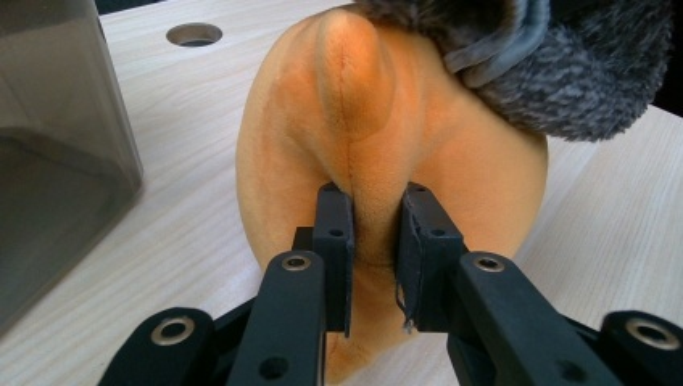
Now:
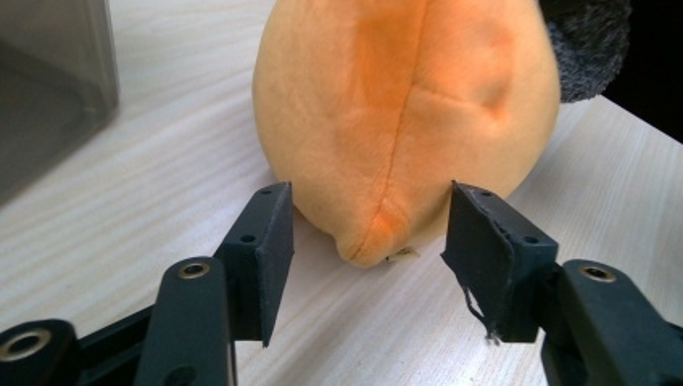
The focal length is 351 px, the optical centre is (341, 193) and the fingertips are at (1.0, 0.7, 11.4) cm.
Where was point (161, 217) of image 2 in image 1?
[182, 289]
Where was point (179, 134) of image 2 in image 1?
[197, 204]
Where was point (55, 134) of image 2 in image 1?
[90, 219]
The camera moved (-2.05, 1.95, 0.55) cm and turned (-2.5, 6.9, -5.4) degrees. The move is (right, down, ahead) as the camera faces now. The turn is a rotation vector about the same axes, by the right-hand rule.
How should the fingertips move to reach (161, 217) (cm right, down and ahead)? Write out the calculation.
In image 1: (182, 289)
Lens distortion: small
Corrected for the turn = (182, 289) rotated by (2.5, -6.9, 5.4) degrees = (122, 260)
Shift in y = 260 - 217 = 43 px
Pixels from centre = 260 - 193 = 67 px
Depth = (focal length · move down - pixels from centre · move ahead) / shift = (351 · 1.95 - 67 · 0.55) / 43 = (684.45 - 36.85) / 43 = 647.6 / 43 = 15.1 cm
Right of the camera = (x - centre x) · depth / focal length = (161 - 341) · 15.1 / 351 = -7.7 cm
Down from the camera = (y - centre y) · depth / focal length = (217 - 193) · 15.1 / 351 = 1.0 cm
From the fingertips = (right, down, depth) - fingertips = (-7.7, 1.0, 15.1) - (1.0, 0.7, 11.4) = (-8.7, 0.3, 3.7) cm
Would the fingertips close on that exact spot? no
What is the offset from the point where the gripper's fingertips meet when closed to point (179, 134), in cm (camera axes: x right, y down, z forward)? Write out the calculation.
In image 1: (197, 204)
Lens distortion: small
Corrected for the turn = (197, 204) rotated by (2.5, -6.9, 5.4) degrees = (145, 172)
Shift in y = 172 - 134 = 38 px
Pixels from centre = 172 - 193 = -21 px
Depth = (focal length · move down - pixels from centre · move ahead) / shift = (351 · 1.95 - (-21) · 0.55) / 38 = (684.45 - (-11.55)) / 38 = 696 / 38 = 18.3 cm
Right of the camera = (x - centre x) · depth / focal length = (179 - 341) · 18.3 / 351 = -8.4 cm
Down from the camera = (y - centre y) · depth / focal length = (134 - 193) · 18.3 / 351 = -3.1 cm
From the fingertips = (right, down, depth) - fingertips = (-8.4, -3.1, 18.3) - (1.0, 0.7, 11.4) = (-9.4, -3.8, 6.9) cm
Would the fingertips close on that exact spot? no
